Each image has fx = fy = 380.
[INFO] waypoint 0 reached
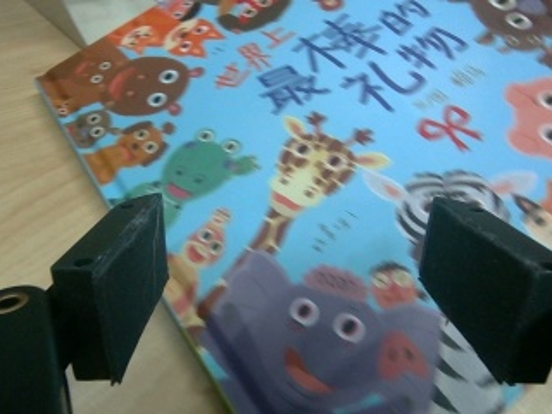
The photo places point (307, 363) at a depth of 4.9 in.
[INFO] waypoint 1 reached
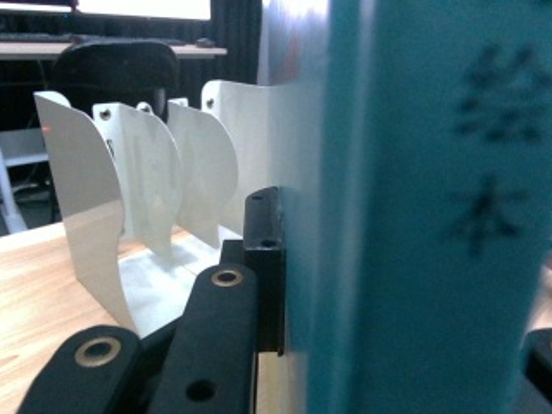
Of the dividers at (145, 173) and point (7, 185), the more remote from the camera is point (7, 185).
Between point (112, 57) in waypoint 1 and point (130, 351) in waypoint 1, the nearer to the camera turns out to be point (130, 351) in waypoint 1.
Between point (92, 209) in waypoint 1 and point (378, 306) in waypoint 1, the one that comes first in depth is point (378, 306) in waypoint 1.
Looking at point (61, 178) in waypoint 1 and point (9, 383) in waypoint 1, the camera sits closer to point (9, 383) in waypoint 1.
